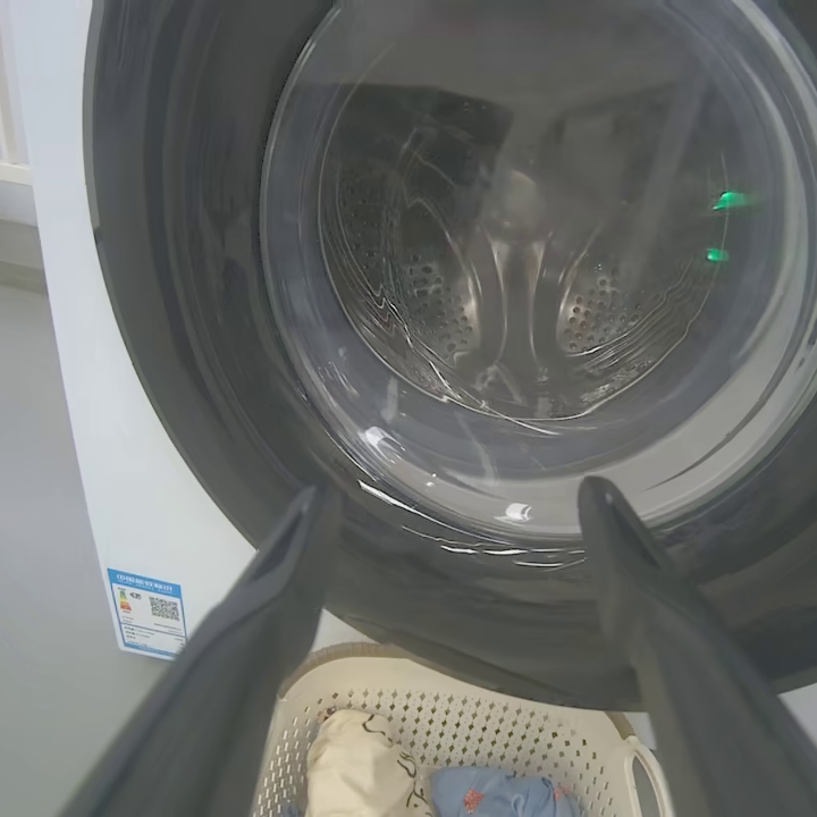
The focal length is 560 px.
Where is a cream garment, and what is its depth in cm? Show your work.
Location: (367, 778)
Edges: (308, 763), (415, 763)
Apparent span = 415 - 308 = 107 px
Actual span ≈ 8.4 cm
Distance from the camera = focal length × actual span / apparent span = 560 × 8.4 / 107 = 44.0 cm
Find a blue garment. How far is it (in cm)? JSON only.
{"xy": [472, 790], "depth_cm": 47.9}
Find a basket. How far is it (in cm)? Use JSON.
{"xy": [462, 724], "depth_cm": 50.0}
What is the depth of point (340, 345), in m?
0.384
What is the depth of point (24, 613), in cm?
57.3
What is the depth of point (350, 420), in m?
0.394
